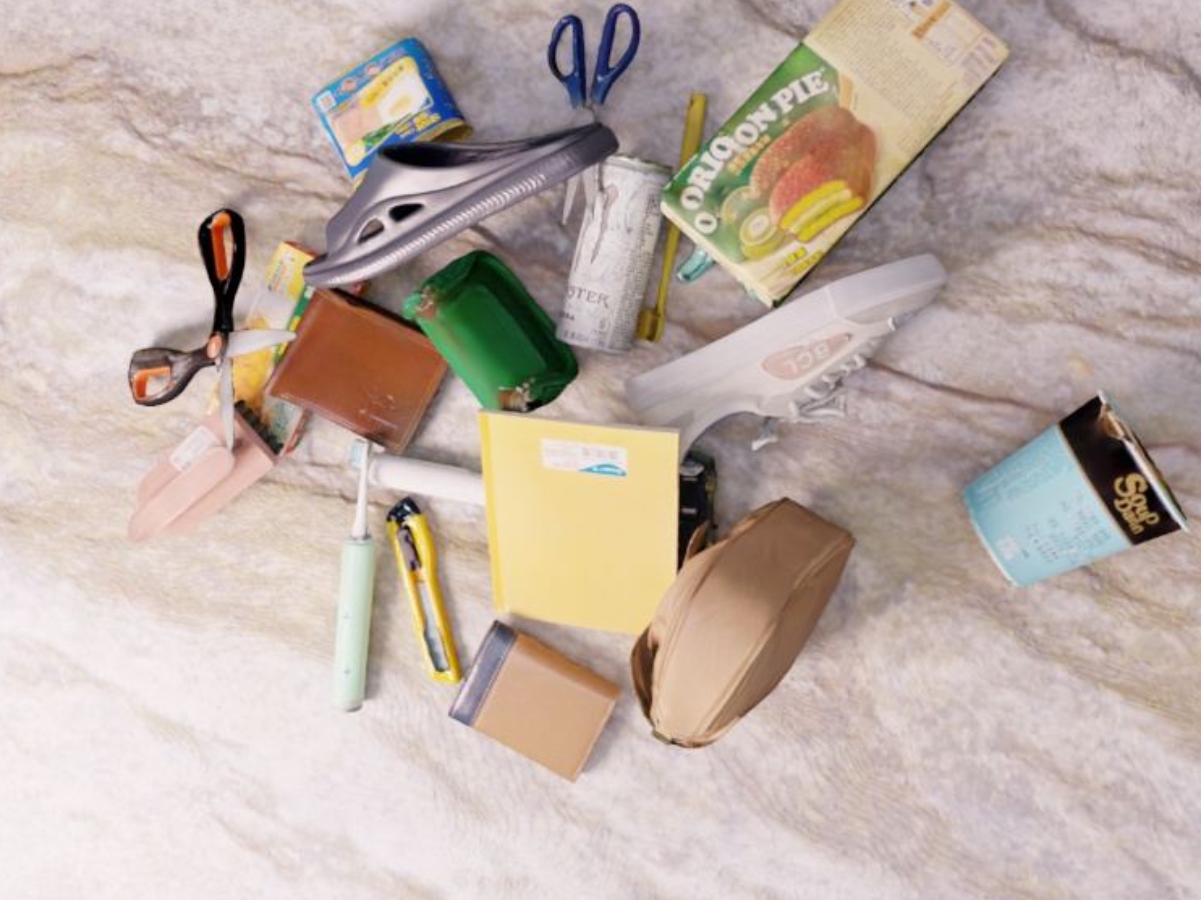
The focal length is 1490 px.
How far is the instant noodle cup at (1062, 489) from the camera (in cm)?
102.2
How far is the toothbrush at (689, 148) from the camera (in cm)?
111.7
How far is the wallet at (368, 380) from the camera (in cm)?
115.9
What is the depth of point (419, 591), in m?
1.170
